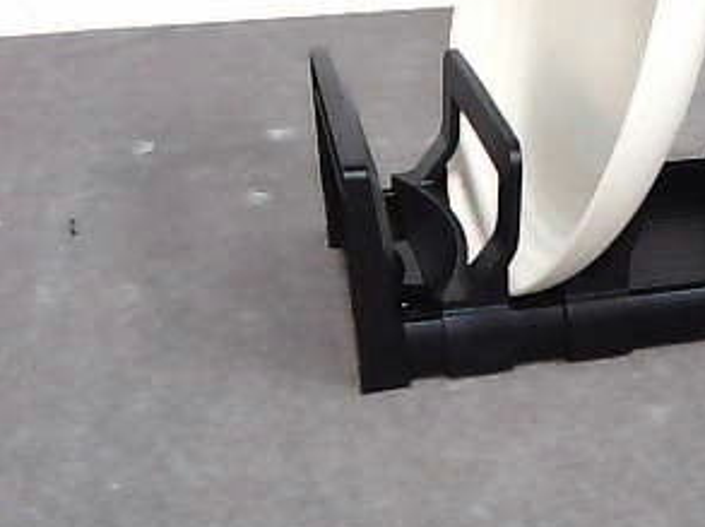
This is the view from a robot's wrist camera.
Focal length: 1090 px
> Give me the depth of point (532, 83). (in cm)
41.6 cm
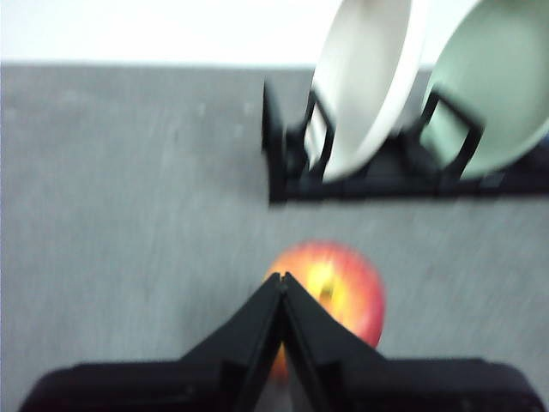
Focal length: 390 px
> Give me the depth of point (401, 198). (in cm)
38.8 cm
